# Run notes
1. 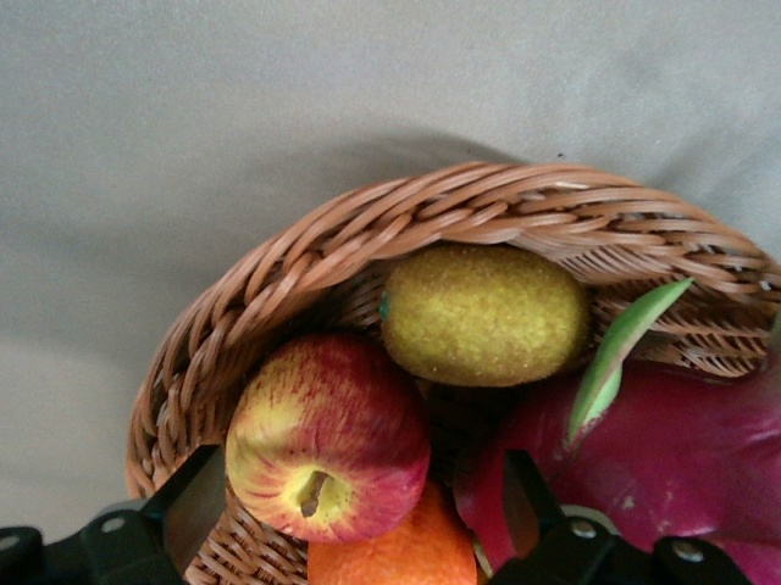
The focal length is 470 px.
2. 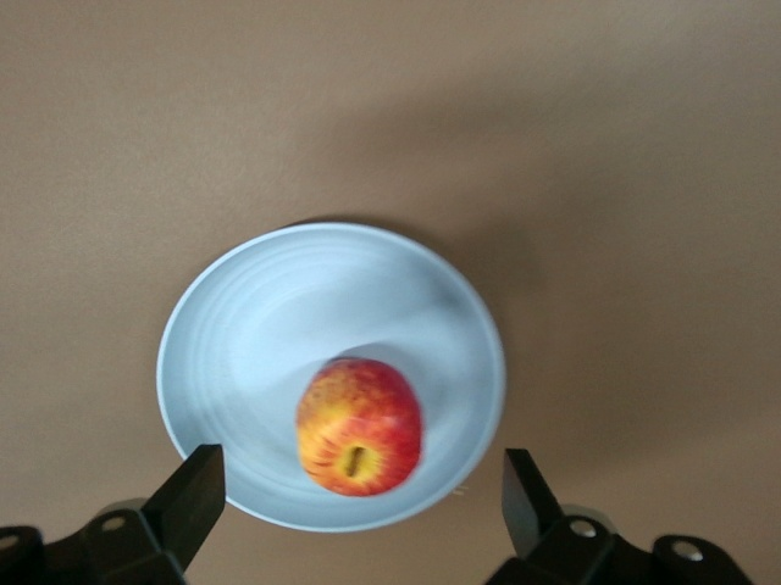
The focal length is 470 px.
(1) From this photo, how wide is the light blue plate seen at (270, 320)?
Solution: approximately 20 centimetres
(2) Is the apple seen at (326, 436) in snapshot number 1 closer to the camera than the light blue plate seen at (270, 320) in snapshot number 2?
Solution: yes
